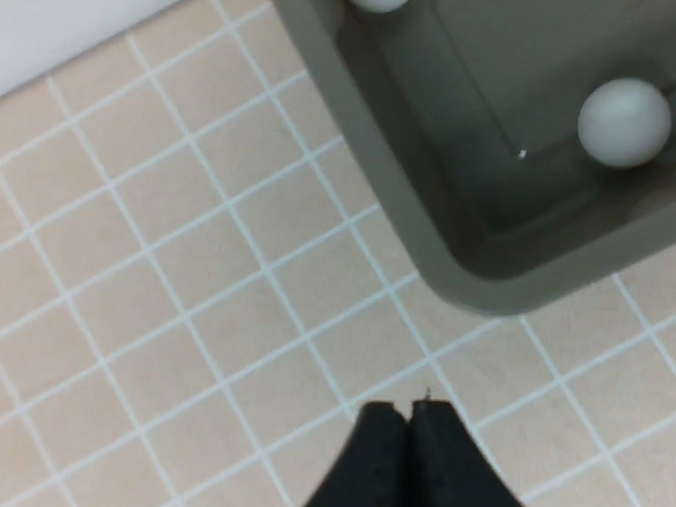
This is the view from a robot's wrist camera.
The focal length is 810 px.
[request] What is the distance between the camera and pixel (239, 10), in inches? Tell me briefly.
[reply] Pixel (239, 10) sits 16.7 inches from the camera.
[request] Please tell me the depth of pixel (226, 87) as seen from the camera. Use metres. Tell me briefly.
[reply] From where the picture was taken, pixel (226, 87) is about 0.421 metres away.
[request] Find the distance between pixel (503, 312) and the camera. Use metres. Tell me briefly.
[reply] Seen from the camera, pixel (503, 312) lies at a depth of 0.299 metres.
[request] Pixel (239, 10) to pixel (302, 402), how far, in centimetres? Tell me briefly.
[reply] The vector from pixel (239, 10) to pixel (302, 402) has a length of 20.2 centimetres.
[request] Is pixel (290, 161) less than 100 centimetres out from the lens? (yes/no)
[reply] yes
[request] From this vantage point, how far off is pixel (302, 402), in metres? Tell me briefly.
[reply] Along the camera's viewing axis, pixel (302, 402) is 0.396 metres out.
